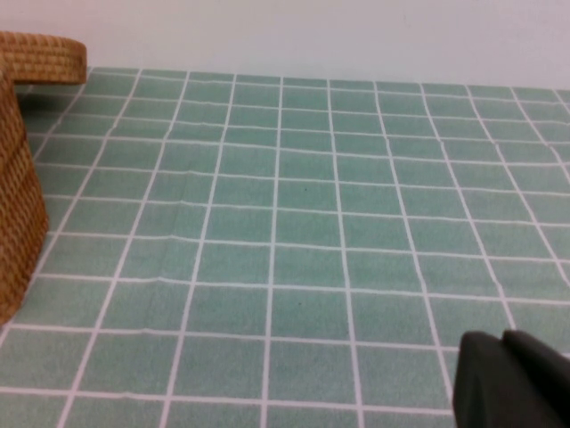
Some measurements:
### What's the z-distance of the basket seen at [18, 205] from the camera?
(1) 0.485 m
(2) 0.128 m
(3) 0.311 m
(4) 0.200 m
3

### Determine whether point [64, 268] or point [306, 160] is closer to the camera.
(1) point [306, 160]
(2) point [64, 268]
2

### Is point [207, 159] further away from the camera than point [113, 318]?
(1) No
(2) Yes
2

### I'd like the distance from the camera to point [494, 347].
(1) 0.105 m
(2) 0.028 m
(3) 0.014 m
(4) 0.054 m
1

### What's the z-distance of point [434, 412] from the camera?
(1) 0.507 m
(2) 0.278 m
2

